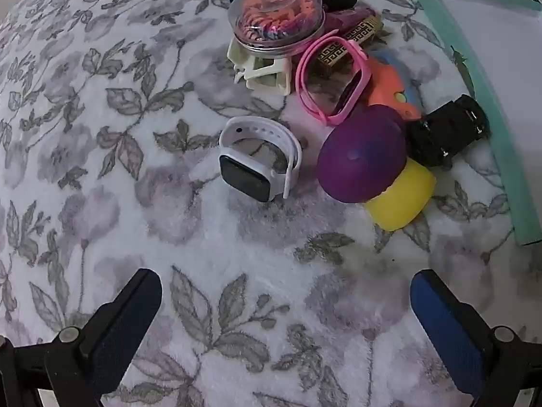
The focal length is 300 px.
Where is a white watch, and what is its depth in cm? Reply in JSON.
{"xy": [243, 172], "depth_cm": 17.4}
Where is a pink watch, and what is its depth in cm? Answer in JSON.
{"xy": [361, 78], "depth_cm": 19.1}
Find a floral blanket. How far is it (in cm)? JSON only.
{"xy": [286, 357], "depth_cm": 16.2}
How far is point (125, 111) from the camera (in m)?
0.230
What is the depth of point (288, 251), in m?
0.185
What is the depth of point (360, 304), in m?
0.171
